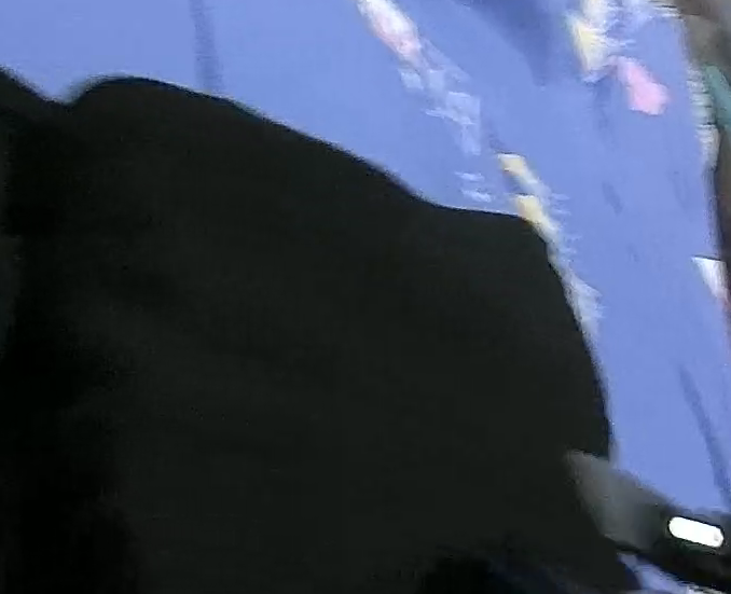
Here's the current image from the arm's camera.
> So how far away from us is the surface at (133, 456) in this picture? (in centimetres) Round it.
12 centimetres
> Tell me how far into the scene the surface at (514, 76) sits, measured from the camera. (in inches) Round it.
25 inches
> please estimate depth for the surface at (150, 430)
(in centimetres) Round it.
12 centimetres
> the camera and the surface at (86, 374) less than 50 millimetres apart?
no
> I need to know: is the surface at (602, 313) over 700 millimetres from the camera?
no
